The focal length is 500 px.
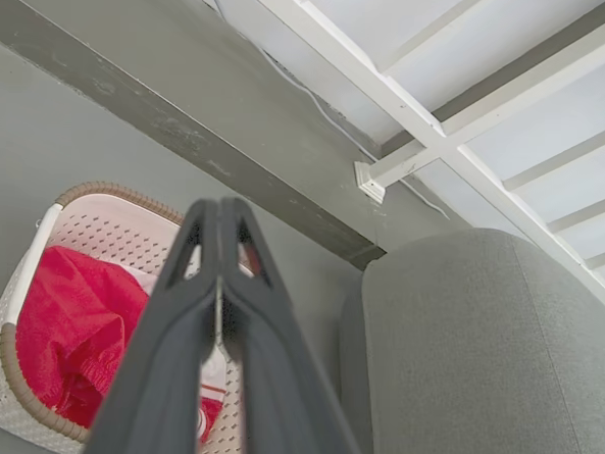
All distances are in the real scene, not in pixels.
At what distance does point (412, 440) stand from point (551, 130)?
33.66 inches

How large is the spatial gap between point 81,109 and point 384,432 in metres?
0.575

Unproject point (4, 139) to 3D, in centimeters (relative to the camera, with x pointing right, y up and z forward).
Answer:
(-35.6, 10.4, 54.0)

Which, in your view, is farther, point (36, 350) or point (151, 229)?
point (151, 229)

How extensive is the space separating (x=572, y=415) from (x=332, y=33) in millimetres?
569

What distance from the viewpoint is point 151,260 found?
1.824 ft

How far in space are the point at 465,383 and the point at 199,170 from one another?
0.465 m

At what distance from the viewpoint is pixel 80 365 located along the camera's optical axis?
43.8 cm

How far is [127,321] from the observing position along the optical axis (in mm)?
480

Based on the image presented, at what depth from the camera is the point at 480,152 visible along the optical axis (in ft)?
4.216

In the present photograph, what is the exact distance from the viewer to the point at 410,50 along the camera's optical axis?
32.05 inches

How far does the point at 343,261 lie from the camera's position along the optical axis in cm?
99.6

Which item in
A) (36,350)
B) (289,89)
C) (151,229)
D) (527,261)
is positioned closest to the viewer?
(36,350)

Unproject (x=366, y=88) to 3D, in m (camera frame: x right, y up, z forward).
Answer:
(0.105, 0.232, 0.855)

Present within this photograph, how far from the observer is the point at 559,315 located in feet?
2.148

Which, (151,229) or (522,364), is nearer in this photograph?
(151,229)

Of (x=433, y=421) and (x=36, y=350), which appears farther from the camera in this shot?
(x=433, y=421)

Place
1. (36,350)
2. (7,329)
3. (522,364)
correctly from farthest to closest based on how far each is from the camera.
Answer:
(522,364) > (36,350) > (7,329)

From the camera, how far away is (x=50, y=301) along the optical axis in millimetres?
416

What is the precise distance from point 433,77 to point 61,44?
81.3cm

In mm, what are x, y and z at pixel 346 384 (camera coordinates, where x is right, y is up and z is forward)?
(58, -222, 753)

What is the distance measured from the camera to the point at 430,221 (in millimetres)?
1231

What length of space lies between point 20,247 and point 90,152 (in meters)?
0.180
